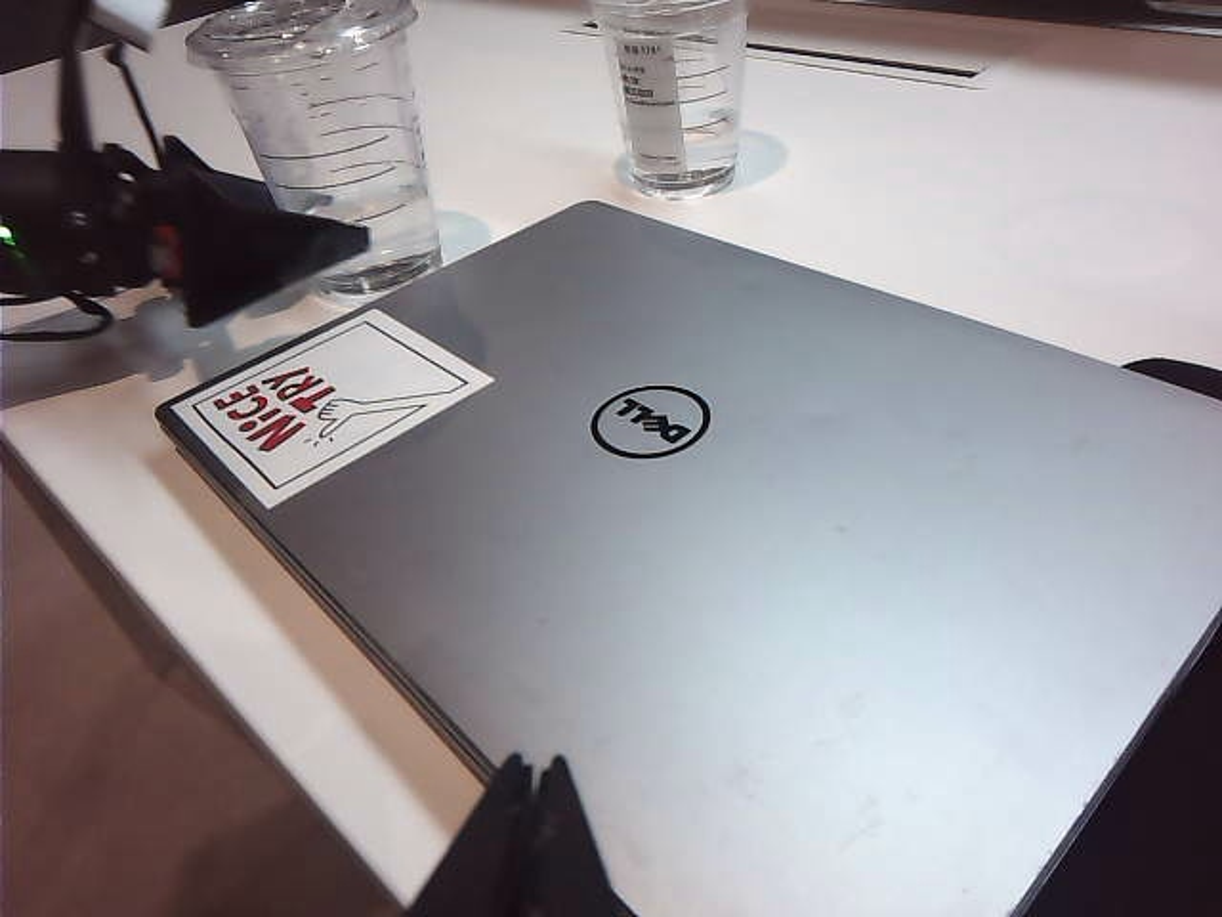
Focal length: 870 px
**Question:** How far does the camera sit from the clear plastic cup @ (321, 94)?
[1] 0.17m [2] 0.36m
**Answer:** 2

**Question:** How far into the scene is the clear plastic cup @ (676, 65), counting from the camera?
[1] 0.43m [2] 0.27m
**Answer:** 1

